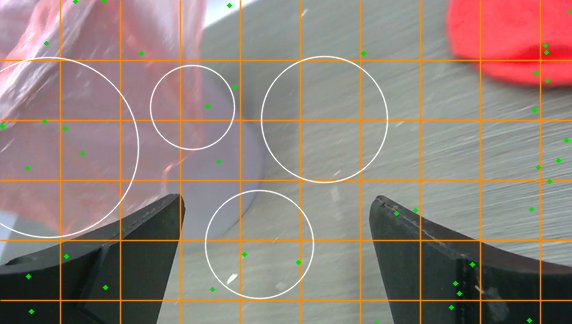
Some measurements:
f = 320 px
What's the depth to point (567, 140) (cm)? 27.0
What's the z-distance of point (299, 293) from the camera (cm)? 32.0
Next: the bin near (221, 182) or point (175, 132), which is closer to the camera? point (175, 132)
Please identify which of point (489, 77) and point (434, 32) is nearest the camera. point (489, 77)
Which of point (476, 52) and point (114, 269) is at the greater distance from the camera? point (476, 52)
